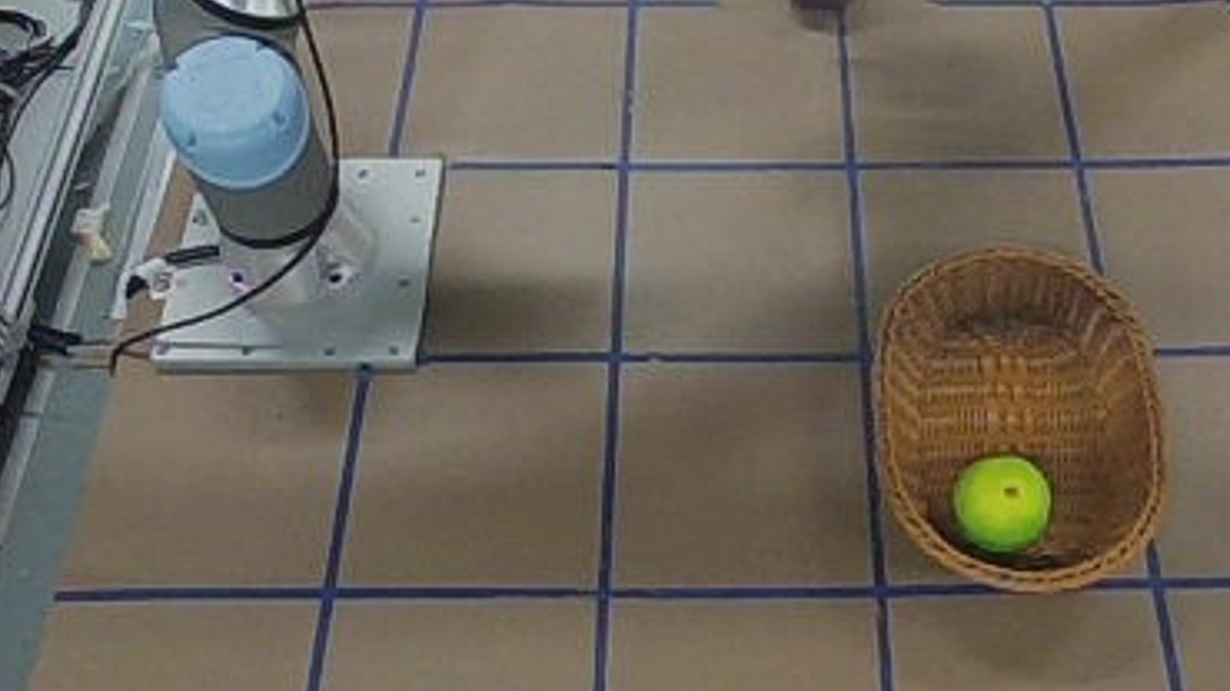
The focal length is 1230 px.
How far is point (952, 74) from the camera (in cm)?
137.7
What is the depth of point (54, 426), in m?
2.059
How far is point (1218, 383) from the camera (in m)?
1.158
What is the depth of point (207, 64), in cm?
103.8
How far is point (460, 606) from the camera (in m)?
1.057
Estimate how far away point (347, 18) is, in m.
1.400
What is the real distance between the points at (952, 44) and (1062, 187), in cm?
24.4
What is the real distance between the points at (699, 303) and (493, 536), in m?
0.309
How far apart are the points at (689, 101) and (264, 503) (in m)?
0.615
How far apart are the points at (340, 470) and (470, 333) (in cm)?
18.1
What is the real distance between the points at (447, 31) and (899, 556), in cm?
80.0
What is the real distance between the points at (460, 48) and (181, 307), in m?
0.431
